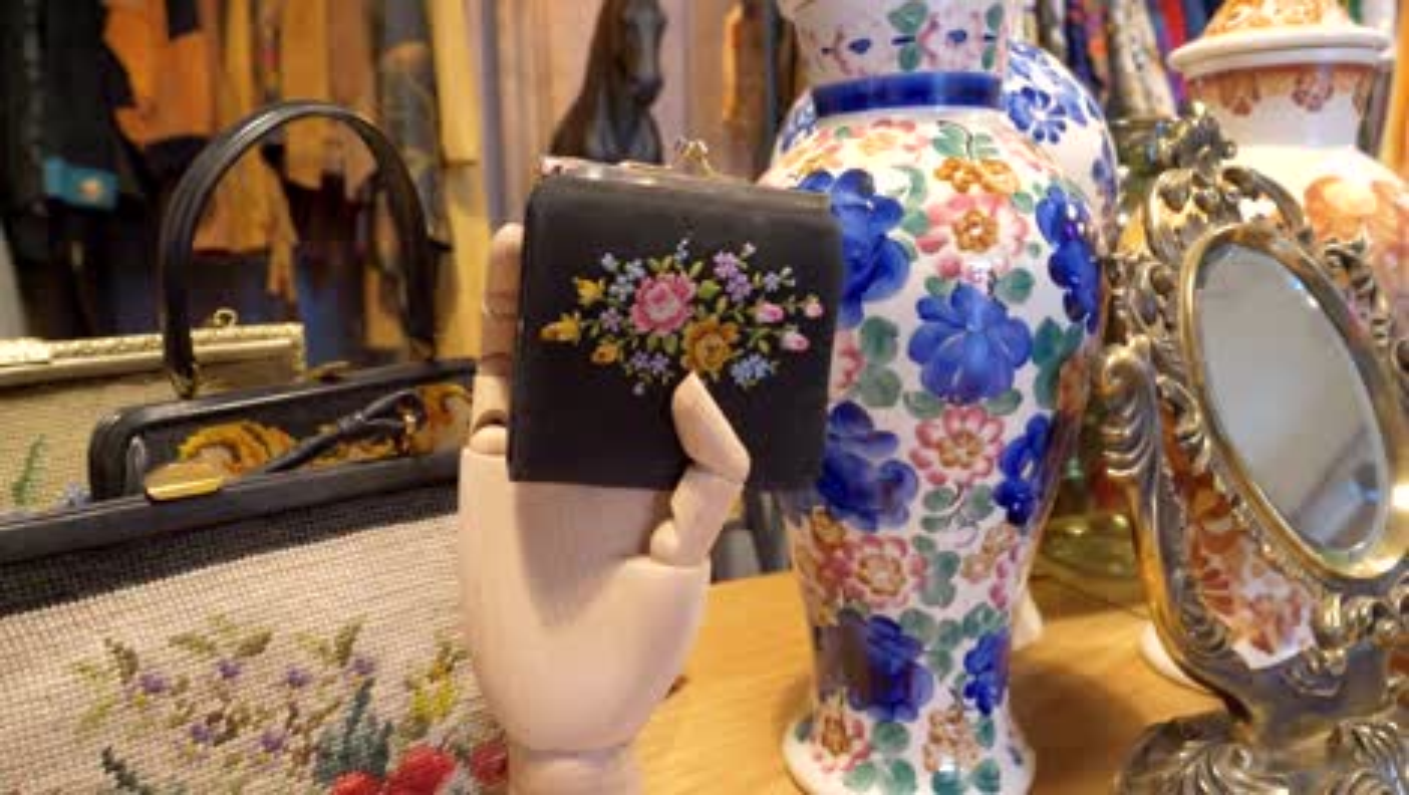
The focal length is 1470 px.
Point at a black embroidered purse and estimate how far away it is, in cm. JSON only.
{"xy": [669, 323], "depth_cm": 46.9}
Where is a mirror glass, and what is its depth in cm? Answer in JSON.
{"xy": [1290, 399], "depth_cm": 64.1}
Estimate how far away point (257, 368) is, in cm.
74.1
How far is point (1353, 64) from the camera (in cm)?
71.6
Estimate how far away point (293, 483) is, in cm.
54.8
